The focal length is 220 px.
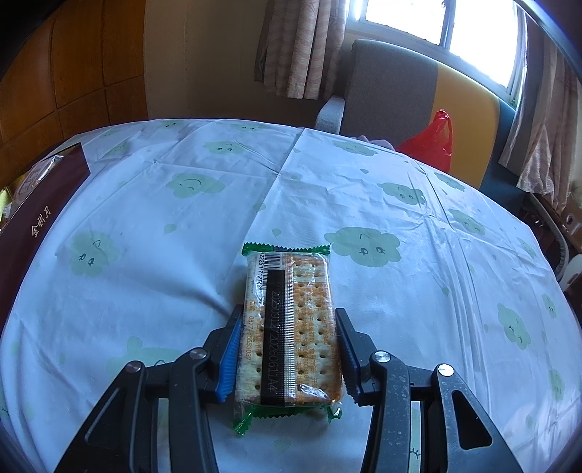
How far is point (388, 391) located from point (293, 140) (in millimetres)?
325

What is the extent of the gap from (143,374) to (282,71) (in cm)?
108.0

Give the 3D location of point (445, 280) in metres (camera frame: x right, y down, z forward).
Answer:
(0.133, 0.023, 0.156)

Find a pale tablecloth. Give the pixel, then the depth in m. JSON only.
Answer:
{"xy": [182, 255], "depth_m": 0.147}

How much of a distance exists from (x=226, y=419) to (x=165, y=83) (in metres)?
1.852

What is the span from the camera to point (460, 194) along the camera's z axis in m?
0.279

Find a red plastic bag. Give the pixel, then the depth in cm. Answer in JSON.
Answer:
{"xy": [433, 142], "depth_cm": 46.2}

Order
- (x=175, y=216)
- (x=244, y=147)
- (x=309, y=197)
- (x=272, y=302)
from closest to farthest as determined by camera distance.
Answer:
1. (x=272, y=302)
2. (x=175, y=216)
3. (x=309, y=197)
4. (x=244, y=147)

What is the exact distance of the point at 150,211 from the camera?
0.571 ft

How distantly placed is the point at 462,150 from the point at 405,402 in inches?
44.43

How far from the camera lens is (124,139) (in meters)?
0.301

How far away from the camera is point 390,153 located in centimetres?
32.3

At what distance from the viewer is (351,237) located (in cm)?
17.8

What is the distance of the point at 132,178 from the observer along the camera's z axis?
0.678 feet

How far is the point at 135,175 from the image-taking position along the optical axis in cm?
21.1

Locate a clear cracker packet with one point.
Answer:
(291, 328)

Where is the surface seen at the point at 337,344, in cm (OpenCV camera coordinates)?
(2.3, 4.2, 9.7)

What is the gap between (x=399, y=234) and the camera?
0.187 meters

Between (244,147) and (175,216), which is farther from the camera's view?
(244,147)

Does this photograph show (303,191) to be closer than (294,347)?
No
